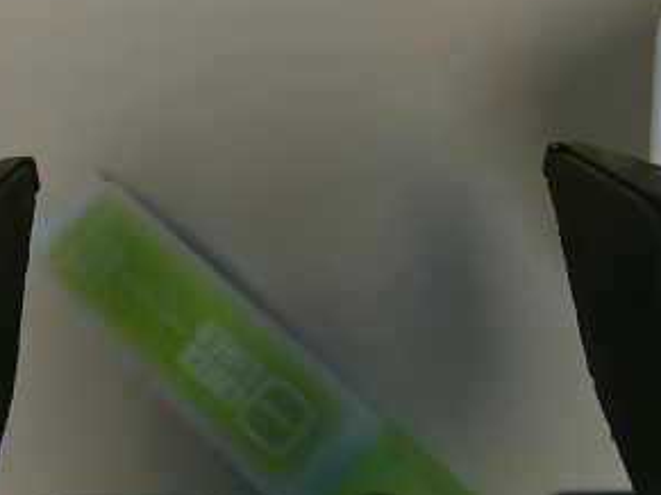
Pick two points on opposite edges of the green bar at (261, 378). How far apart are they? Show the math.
Actual size ~ 2.5 cm
Endpoints: (209, 438), (296, 339)
Size in pixels = sqrt((296 - 209)**2 + (438 - 339)**2) = 132 px
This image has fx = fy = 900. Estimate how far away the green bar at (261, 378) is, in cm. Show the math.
Distance from the camera = focal length * actual size / size in pixels = 900 * 2.5 / 132 = 17.0 cm
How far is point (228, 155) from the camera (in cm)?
19.5
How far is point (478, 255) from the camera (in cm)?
18.2
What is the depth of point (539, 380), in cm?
17.3
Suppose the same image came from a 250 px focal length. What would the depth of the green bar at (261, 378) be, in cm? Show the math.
Distance from the camera = focal length * actual size / size in pixels = 250 * 2.5 / 132 = 4.7 cm
